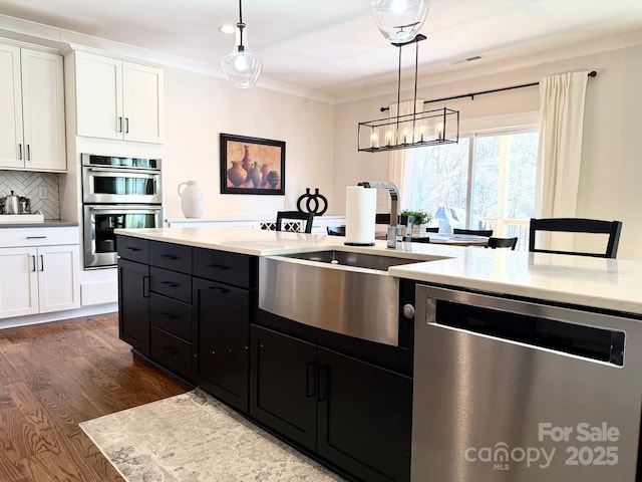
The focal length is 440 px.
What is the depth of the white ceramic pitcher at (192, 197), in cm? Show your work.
Edges: (187, 180), (196, 219)
True size ≈ 42.4 cm
Size in the image = √((196 − 187)² + (219 − 180)²) = 40 px
Distance = focal length × true size / size in the image = 440 × 42.4 / 40 = 466.4 cm
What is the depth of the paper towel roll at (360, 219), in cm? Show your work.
Edges: (361, 186), (360, 244)
True size ≈ 28.2 cm
Size in the image = √((361 − 360)² + (244 − 186)²) = 58 px
Distance = focal length × true size / size in the image = 440 × 28.2 / 58 = 213.9 cm
